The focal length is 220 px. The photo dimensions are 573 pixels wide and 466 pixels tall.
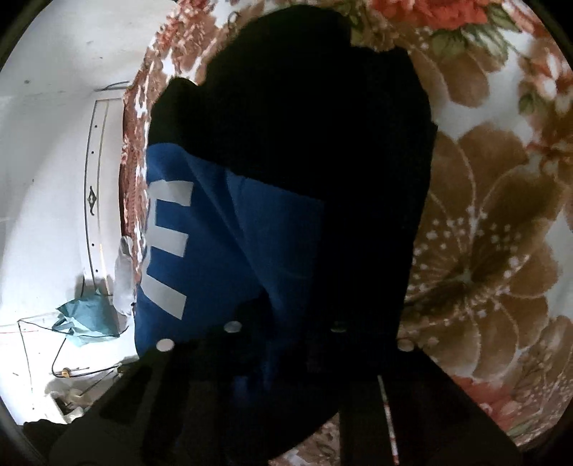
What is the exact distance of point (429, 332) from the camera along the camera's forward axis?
5.14 inches

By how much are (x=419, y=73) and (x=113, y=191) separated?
1227 mm

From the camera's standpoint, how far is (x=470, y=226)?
0.112m

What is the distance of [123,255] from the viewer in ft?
2.690

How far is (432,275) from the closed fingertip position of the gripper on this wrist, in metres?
0.104

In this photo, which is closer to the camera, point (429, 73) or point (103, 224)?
point (429, 73)

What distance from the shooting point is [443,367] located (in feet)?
0.391

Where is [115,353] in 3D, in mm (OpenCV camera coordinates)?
(-1055, 746, 889)

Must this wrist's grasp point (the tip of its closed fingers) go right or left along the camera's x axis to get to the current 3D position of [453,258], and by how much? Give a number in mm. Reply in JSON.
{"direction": "right", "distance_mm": 116}

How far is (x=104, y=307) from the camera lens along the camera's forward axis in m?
0.851

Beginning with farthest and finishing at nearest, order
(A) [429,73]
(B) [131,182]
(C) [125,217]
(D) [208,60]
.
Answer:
(C) [125,217] > (B) [131,182] > (D) [208,60] > (A) [429,73]

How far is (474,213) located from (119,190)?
1.235 meters

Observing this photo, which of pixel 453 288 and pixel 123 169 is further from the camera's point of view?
pixel 123 169

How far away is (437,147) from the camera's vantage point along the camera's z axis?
12.3cm

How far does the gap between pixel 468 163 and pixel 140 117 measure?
0.938 meters

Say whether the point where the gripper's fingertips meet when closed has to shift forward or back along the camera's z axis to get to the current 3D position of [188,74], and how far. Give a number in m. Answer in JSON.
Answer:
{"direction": "forward", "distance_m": 0.220}

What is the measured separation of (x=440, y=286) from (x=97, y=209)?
128.9 cm

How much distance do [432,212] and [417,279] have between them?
1.98 inches

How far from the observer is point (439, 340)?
4.91 inches

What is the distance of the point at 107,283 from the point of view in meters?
0.884

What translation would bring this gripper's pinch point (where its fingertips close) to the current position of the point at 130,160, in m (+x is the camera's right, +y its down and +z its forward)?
(-0.664, -0.344, 0.594)

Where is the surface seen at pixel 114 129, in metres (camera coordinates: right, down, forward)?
(-0.892, -0.533, 0.783)

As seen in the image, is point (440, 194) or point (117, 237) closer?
point (440, 194)

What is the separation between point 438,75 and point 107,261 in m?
1.351

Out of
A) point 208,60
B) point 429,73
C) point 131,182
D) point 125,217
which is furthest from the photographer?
point 125,217

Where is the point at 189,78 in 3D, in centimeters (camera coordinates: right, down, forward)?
(-20.2, -32.3, 34.5)

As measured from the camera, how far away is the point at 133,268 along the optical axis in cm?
83.3
